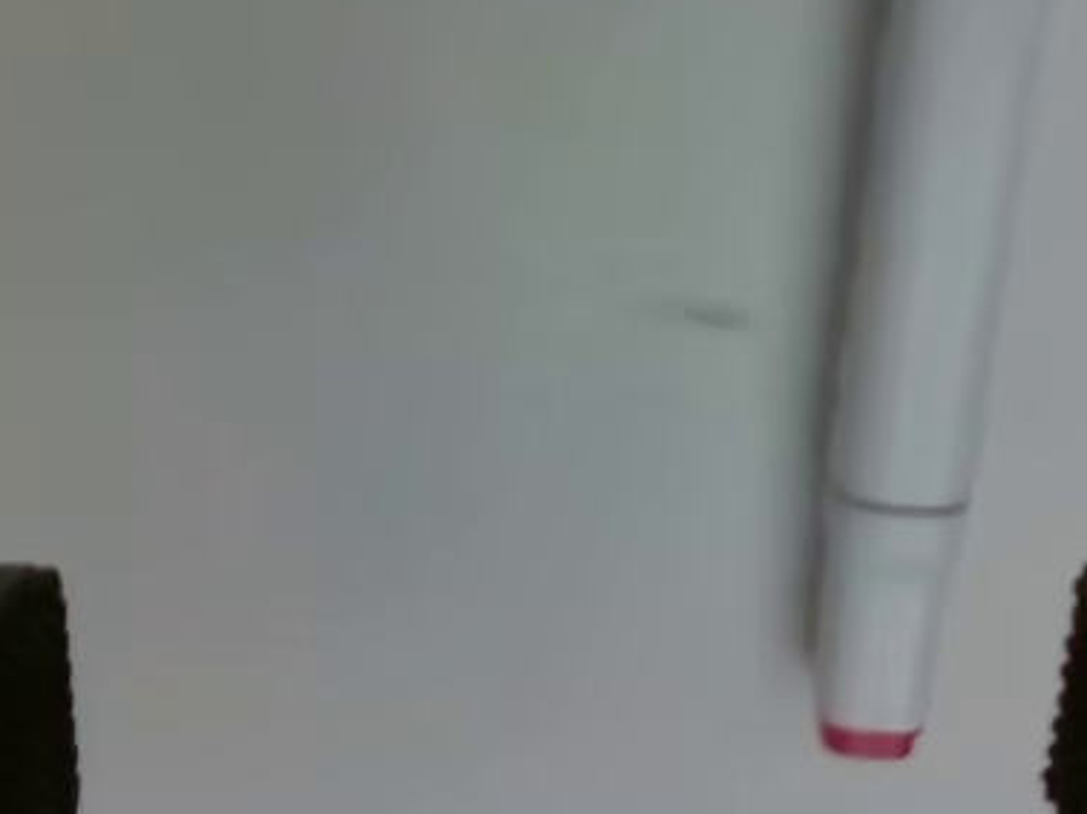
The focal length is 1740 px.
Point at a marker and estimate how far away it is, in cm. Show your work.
Pixel: (961, 133)
Edges: (868, 110), (1021, 135)
Span in pixels = sqrt((1021 - 868)**2 + (135 - 110)**2) = 155 px
Actual span ~ 1.6 cm
Distance from the camera = focal length * actual span / span in pixels = 1740 * 1.6 / 155 = 18.0 cm
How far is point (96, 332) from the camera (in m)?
0.202
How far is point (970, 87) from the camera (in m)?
0.181
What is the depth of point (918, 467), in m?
0.196
